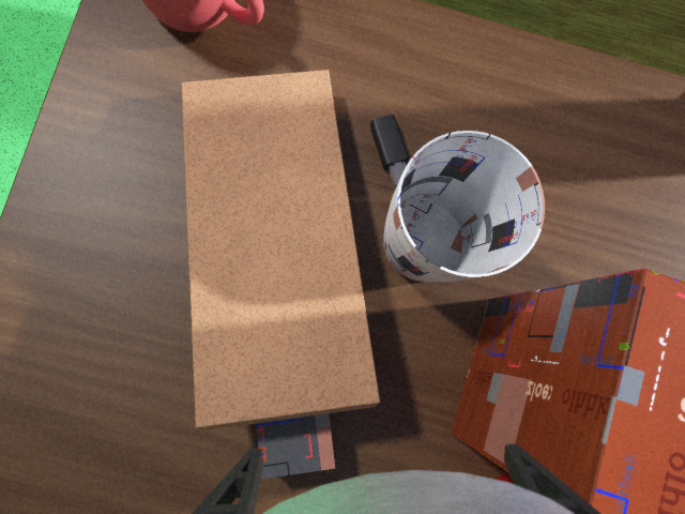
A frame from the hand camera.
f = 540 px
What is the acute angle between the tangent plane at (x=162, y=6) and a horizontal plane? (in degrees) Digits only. 85
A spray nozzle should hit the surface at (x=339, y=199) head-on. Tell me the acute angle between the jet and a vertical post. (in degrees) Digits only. 12
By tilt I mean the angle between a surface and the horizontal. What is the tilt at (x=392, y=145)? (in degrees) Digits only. 0
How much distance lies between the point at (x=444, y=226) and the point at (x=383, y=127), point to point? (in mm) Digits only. 82
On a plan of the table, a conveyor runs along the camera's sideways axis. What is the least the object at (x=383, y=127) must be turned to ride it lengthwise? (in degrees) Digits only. 73
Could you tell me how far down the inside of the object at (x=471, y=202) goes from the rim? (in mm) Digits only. 113
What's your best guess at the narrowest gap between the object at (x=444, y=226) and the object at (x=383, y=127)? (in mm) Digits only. 12
